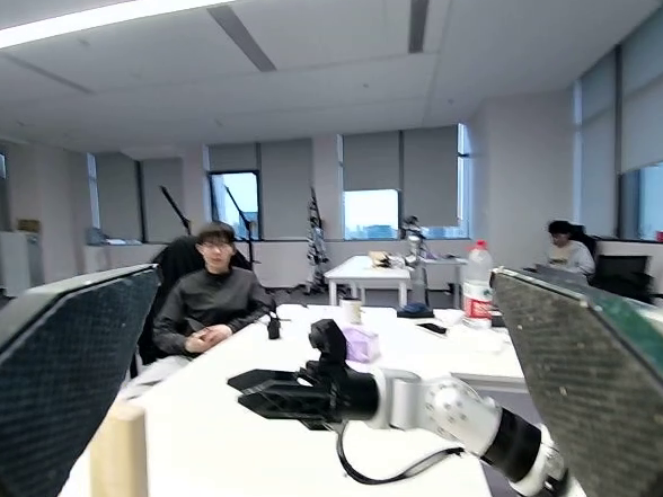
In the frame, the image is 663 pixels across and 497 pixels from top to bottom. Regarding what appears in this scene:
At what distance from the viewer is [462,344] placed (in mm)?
993

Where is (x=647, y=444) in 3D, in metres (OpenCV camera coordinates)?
(0.048, 0.030, 0.050)

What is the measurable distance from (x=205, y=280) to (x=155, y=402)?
95.4cm

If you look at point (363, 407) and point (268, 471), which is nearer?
point (363, 407)

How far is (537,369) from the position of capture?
0.247 ft

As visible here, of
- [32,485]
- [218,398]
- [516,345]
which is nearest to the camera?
[32,485]

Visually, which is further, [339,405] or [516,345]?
[339,405]

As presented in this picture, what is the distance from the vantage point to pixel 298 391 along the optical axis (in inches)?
13.41

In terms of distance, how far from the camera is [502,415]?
12.56 inches

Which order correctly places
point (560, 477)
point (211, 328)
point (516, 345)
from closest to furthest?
point (516, 345), point (560, 477), point (211, 328)

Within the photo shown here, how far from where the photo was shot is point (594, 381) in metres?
0.06

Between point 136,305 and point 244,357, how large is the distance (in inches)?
36.78

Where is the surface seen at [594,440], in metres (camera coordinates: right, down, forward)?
(0.048, 0.035, 0.061)

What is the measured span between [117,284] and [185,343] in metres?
1.45

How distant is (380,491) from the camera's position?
1.512 ft

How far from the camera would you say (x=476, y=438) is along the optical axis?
1.014ft

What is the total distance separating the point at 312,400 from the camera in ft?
1.11

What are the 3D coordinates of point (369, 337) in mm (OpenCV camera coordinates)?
(103, 242, 918)

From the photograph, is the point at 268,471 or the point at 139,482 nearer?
the point at 139,482

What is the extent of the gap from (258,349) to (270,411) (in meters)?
0.70

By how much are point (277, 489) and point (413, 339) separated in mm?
689

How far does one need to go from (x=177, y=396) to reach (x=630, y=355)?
843mm

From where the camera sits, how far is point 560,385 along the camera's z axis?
0.224 ft
